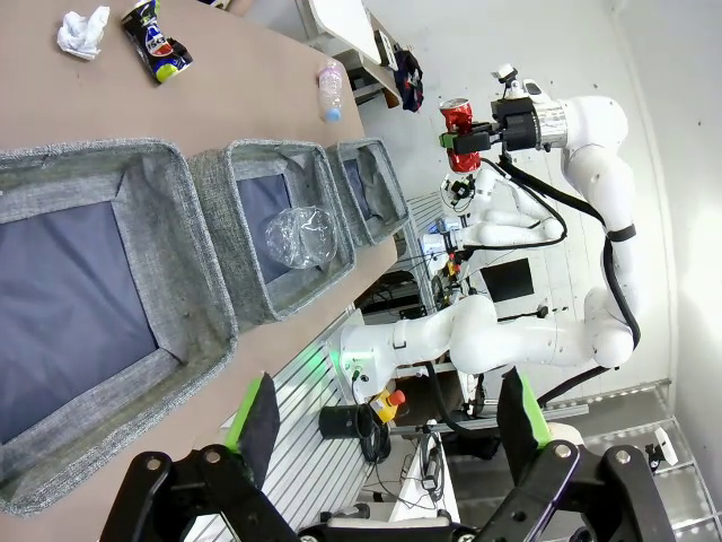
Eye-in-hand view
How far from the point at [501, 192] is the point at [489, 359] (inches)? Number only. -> 57.3
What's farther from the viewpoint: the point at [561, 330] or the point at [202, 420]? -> point at [561, 330]
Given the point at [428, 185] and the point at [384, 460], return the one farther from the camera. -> point at [428, 185]
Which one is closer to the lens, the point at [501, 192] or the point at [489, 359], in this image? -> point at [489, 359]
